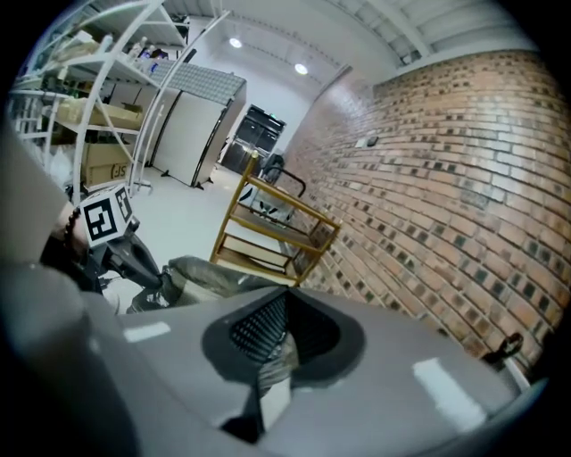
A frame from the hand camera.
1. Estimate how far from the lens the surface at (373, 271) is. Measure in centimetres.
57.1 cm
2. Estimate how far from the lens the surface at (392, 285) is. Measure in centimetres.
46.4 cm
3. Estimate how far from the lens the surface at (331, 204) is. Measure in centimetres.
110.0 cm
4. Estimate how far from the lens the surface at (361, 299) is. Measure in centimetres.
55.8 cm
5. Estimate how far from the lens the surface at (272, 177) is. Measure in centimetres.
376.1 cm
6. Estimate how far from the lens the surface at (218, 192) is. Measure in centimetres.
223.5 cm
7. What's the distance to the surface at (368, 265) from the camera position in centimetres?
60.8 cm
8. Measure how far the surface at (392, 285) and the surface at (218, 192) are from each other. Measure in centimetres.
258.6 cm
